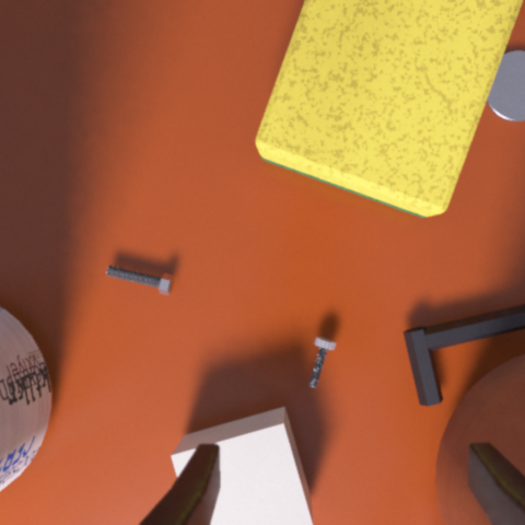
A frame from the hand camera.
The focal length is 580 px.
How far in front of the end effector tip, along its axis, is the block seen at 255,470? Answer in a sentence.
=> Along the gripper's pointing direction, the block seen at 255,470 lies ahead of the fingertips by 2.3 inches.
how far till the fingertips are even with the sponge seen at 386,95
Answer in a sentence.
=> The forward distance from the fingertips along the gripper's axis to the sponge seen at 386,95 is 2.5 inches.
How much higher or lower than the tool line is the bolt seen at 321,358, as seen by the wrist camera? Answer in a sentence.
=> Measured in the wrist cam image, the bolt seen at 321,358's vertical distance from the end effector's aim line is 0.1 inches up.
How far is the block seen at 255,470 displaced sideways from the gripper fingers? Answer in a sentence.
=> With respect to the gripper tips, the lateral displacement of the block seen at 255,470 is 0.9 inches to the left.
how far left or right do the fingers have to go to be in line with the bolt seen at 143,278
Answer in a sentence.
=> Measured left/right from the fingertips, the bolt seen at 143,278 sits 2.4 inches to the left.
